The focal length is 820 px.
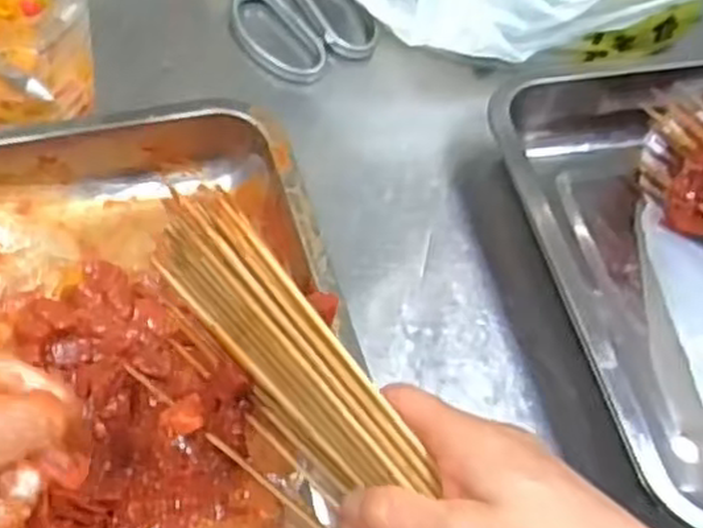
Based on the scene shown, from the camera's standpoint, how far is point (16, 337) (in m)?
0.419

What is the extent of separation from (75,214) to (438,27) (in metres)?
0.247

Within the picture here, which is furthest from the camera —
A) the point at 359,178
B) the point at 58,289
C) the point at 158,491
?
the point at 359,178

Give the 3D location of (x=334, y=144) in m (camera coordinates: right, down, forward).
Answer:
(-0.017, -0.093, 0.665)

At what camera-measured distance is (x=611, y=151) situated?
0.593 metres

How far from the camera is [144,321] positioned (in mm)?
439

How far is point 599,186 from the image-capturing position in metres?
0.586

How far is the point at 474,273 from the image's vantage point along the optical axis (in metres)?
0.517

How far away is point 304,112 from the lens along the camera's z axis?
0.673 meters

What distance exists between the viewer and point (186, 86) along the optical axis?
0.734 m

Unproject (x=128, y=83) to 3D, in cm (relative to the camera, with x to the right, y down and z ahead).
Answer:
(-20.3, -16.4, 73.1)

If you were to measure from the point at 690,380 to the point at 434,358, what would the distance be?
141 mm

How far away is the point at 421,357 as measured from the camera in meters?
0.483

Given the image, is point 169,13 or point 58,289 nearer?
point 58,289

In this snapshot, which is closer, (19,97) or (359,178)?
(19,97)

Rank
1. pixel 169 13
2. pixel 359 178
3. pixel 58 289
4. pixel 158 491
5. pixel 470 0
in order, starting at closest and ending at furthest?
pixel 158 491 → pixel 58 289 → pixel 470 0 → pixel 359 178 → pixel 169 13

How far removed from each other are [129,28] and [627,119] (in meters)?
0.410

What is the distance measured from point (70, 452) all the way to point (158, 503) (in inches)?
3.60

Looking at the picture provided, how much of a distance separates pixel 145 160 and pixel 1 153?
87 millimetres

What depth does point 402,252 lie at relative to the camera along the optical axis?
1.684 feet

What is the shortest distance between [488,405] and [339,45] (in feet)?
0.918

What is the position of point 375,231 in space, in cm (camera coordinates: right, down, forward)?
(1.1, -1.9, 51.5)
